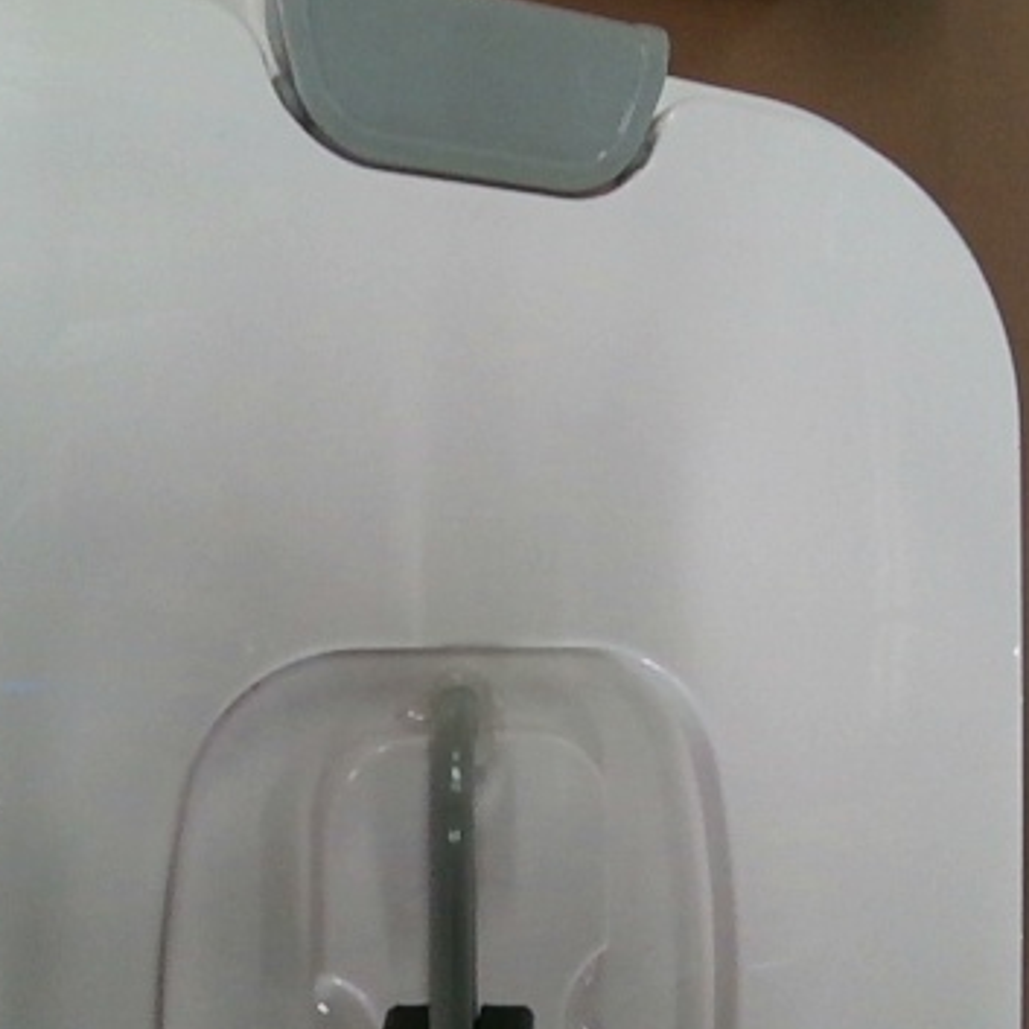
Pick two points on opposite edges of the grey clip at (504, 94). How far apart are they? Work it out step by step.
Real size ≈ 6.4 cm
Opposite edges: (272, 43), (650, 127)
Size in pixels = sqrt((650 - 272)^2 + (127 - 43)^2) = 387 px
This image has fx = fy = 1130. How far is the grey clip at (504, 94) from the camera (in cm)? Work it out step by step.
Distance from the camera = focal length * real size / size in pixels = 1130 * 6.4 / 387 = 18.7 cm
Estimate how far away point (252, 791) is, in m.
0.181
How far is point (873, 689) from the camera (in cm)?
19.8
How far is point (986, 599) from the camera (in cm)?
19.7
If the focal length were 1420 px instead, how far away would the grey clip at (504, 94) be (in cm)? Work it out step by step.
Distance from the camera = focal length * real size / size in pixels = 1420 * 6.4 / 387 = 23.5 cm
